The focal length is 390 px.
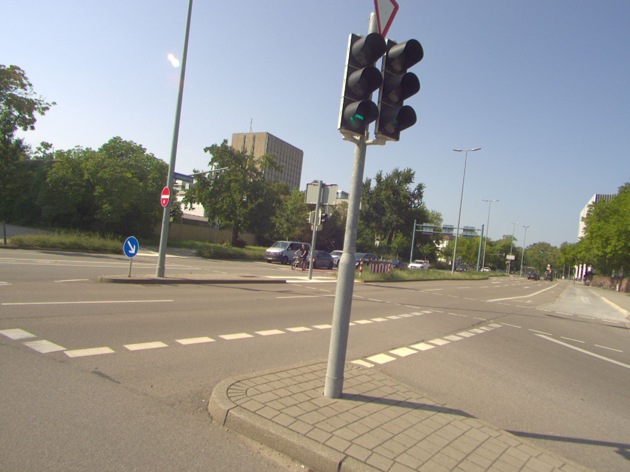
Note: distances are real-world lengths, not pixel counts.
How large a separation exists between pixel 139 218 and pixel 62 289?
32685 mm

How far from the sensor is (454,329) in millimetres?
8648

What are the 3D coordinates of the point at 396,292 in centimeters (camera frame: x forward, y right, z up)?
(1624, 342, -229)

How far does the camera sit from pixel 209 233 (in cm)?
5480

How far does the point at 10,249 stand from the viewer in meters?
19.5

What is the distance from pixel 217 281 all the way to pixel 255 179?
31153mm

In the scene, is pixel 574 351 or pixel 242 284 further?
pixel 242 284

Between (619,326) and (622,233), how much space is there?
4878 cm

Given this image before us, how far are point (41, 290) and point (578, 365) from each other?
10544mm

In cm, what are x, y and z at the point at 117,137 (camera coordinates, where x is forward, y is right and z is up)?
(3195, -1601, 766)

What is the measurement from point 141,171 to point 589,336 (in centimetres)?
2932

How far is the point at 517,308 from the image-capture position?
14378 mm

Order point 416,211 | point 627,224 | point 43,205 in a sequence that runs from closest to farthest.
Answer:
1. point 43,205
2. point 627,224
3. point 416,211

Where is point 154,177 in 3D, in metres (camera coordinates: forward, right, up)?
(29.43, -12.01, 4.25)

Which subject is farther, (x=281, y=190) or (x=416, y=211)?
(x=416, y=211)

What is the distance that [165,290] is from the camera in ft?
33.2

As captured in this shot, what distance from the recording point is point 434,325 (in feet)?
28.9

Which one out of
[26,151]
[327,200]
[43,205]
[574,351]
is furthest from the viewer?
[43,205]

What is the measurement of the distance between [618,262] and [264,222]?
211 feet

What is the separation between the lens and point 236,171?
150 feet

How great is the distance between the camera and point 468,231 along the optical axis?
62.0 metres

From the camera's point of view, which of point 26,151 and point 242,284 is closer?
point 242,284

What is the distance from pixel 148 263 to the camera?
757 inches
